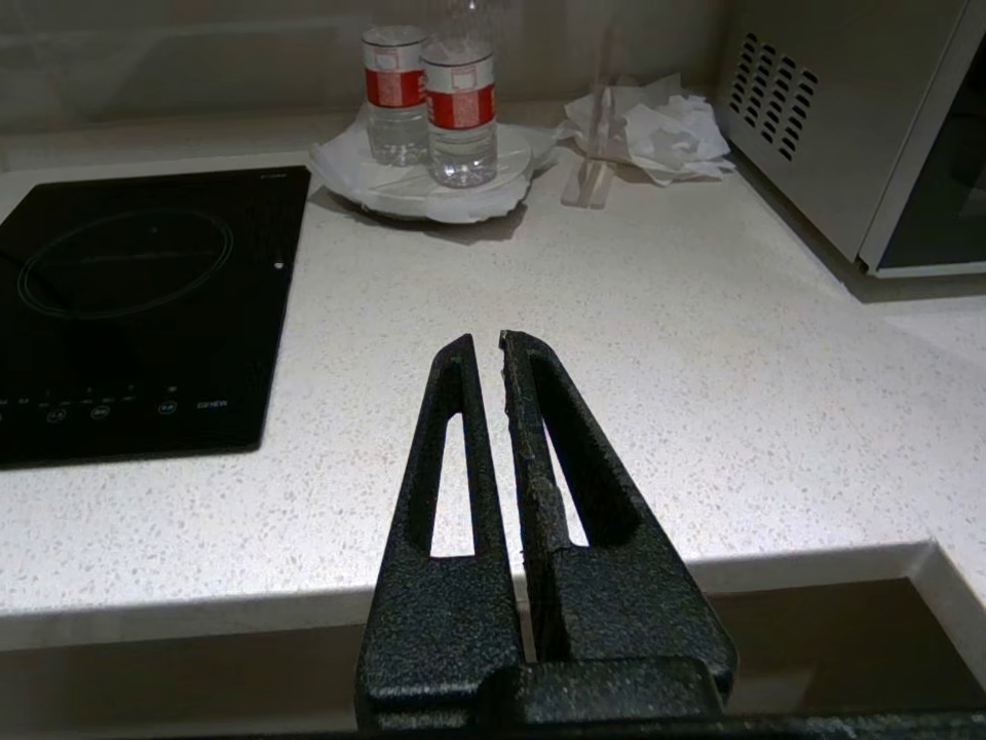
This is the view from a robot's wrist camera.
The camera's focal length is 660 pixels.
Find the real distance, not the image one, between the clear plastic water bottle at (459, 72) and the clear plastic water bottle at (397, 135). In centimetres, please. 11.7 centimetres
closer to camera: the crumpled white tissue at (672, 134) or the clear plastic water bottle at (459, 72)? the clear plastic water bottle
